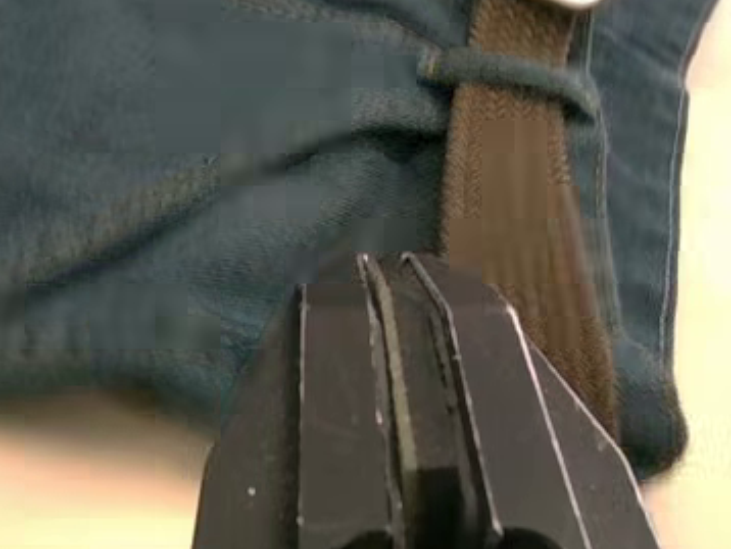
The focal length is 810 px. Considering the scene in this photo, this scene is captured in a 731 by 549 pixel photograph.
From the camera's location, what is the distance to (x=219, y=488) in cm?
6.3

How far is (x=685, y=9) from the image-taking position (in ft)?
1.05

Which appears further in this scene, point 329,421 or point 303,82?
point 303,82

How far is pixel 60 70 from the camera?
19.9 centimetres

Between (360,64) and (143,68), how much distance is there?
0.197ft

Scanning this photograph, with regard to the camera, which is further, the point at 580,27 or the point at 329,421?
the point at 580,27

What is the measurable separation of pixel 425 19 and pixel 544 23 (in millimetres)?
36

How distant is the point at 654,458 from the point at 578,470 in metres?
0.12

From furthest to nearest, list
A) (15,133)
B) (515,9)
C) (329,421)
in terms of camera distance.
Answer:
(515,9) → (15,133) → (329,421)

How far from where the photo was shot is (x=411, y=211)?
20.1 cm

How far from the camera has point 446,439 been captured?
6.4 cm

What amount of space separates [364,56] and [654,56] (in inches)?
4.78

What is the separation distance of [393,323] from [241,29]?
0.568 ft

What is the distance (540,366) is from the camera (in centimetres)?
7.0

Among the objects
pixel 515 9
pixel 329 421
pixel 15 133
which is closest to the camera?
pixel 329 421

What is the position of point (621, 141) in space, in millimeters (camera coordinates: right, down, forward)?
(79, -41, 250)

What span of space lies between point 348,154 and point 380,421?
0.14m

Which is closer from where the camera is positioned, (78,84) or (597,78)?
(78,84)

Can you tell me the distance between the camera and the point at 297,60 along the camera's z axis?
0.730 ft

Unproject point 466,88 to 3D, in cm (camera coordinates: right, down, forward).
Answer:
(2.7, -5.1, 22.2)

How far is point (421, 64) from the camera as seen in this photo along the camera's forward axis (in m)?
0.23

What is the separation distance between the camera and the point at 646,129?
0.854 ft

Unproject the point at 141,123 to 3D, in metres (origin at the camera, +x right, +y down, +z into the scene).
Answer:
(-0.054, -0.036, 0.192)
